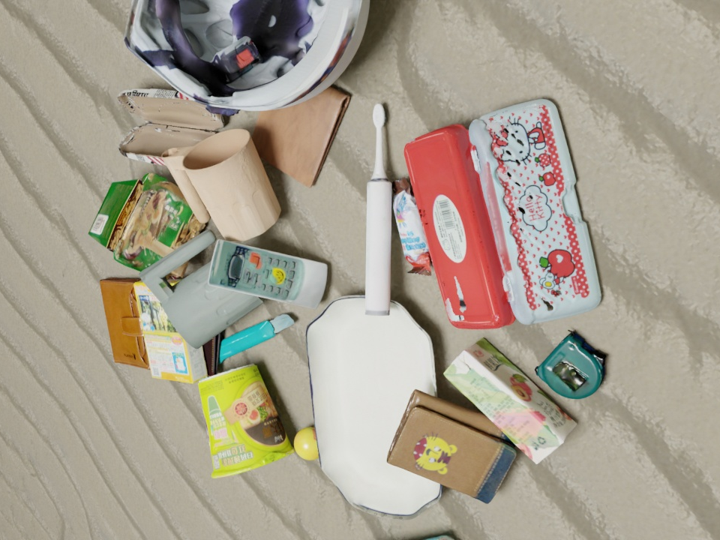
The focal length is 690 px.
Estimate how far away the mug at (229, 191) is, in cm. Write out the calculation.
Endpoints: (203, 139), (246, 240)
True span ≈ 12.9 cm
Span in the image = √((246 - 203)² + (240 - 139)²) = 110 px
Depth = focal length · true span / span in the image = 690 · 12.9 / 110 = 80.9 cm
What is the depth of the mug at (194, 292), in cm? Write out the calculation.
Endpoints: (172, 252), (226, 328)
True span ≈ 11.4 cm
Span in the image = √((226 - 172)² + (328 - 252)²) = 93 px
Depth = focal length · true span / span in the image = 690 · 11.4 / 93 = 84.6 cm
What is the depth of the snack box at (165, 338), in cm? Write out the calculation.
Endpoints: (141, 282), (163, 379)
True span ≈ 13.6 cm
Span in the image = √((163 - 141)² + (379 - 282)²) = 99 px
Depth = focal length · true span / span in the image = 690 · 13.6 / 99 = 94.8 cm
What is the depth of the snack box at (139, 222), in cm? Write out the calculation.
Endpoints: (99, 243), (178, 187)
True span ≈ 12.5 cm
Span in the image = √((178 - 99)² + (243 - 187)²) = 97 px
Depth = focal length · true span / span in the image = 690 · 12.5 / 97 = 88.9 cm
